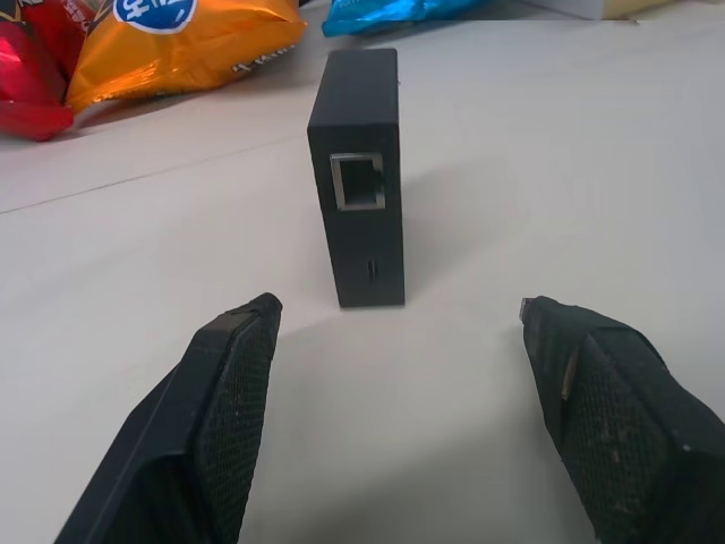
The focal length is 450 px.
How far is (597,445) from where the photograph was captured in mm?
69

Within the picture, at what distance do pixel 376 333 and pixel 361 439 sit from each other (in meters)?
0.029

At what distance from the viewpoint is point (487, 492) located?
83mm

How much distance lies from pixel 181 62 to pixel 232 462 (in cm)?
23.1

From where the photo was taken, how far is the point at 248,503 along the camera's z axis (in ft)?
0.270

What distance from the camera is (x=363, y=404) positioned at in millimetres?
100

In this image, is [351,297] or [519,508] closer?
[519,508]

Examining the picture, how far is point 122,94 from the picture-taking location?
0.240 metres

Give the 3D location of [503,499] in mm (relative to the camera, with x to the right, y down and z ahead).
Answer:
(26, 42, 81)

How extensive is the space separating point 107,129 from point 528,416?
257 mm

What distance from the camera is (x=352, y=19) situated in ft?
0.926

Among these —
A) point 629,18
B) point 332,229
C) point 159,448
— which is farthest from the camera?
point 629,18

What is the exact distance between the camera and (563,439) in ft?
0.266

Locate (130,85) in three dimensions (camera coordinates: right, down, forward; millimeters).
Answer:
(-124, -101, 237)

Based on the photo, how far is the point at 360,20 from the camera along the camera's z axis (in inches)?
11.21

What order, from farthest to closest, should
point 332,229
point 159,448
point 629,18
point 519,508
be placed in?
1. point 629,18
2. point 332,229
3. point 519,508
4. point 159,448

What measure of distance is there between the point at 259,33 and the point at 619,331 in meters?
0.226

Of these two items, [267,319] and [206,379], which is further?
[267,319]

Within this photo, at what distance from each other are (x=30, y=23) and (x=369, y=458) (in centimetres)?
26.8

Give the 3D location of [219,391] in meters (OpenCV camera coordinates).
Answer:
(-0.021, 0.017, 0.065)

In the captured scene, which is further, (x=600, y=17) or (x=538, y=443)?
(x=600, y=17)

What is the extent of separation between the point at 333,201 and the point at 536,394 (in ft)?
0.202

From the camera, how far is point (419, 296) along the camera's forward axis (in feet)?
0.405
